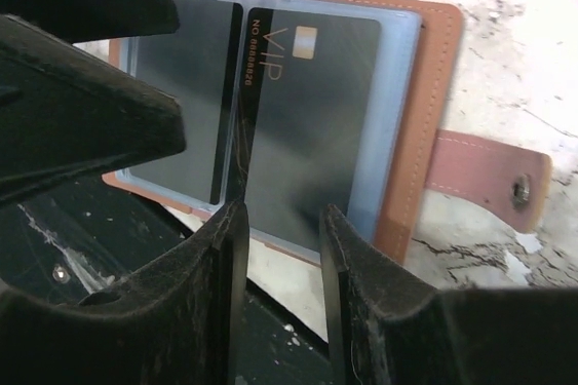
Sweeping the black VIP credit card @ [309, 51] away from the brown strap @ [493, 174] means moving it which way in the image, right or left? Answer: left
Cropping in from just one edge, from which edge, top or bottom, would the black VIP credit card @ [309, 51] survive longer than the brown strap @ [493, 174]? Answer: bottom
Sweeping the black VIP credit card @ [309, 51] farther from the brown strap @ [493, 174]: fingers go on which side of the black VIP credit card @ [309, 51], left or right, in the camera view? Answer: right
